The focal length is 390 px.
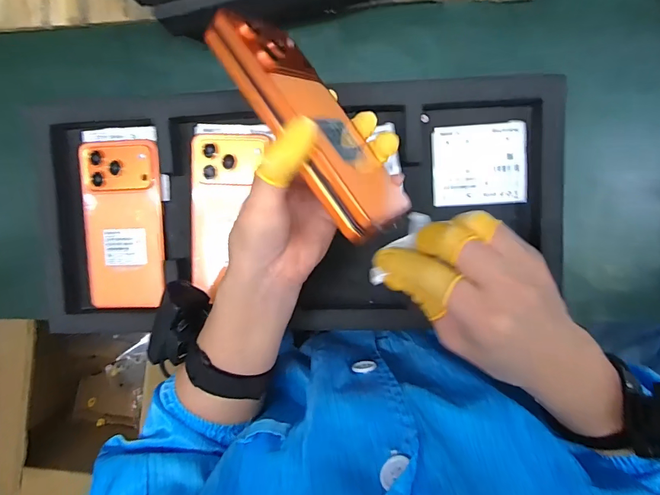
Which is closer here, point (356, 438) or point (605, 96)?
point (356, 438)

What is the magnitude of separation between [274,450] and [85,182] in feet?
0.995

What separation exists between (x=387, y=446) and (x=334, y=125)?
0.202m

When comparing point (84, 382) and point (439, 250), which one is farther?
point (84, 382)

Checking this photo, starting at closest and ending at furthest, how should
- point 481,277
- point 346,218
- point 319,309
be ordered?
point 481,277
point 346,218
point 319,309

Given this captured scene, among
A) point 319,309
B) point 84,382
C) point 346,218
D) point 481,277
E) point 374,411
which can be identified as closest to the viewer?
point 481,277

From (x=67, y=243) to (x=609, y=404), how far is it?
0.463 meters

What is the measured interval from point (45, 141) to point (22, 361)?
678 millimetres

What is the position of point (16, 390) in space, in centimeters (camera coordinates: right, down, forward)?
(-67.0, 30.6, 83.3)

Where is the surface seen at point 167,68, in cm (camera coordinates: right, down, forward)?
(-15.3, -16.8, 36.6)

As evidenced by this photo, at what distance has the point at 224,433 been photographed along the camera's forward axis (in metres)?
0.310

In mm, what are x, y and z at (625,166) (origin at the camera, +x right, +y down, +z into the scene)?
(283, -77, 372)

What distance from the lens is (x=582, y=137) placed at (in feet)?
1.230

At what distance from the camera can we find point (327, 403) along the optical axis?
0.258 metres

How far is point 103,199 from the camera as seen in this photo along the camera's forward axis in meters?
0.375

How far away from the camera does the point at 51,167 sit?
1.187ft

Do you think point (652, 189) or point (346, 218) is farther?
point (652, 189)

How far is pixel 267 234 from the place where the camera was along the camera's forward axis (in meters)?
0.245

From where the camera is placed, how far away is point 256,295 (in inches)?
10.29

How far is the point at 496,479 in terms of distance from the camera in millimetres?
217

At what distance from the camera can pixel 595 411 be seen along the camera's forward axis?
248 mm

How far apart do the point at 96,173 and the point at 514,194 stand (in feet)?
1.299

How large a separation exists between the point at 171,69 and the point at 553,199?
369mm
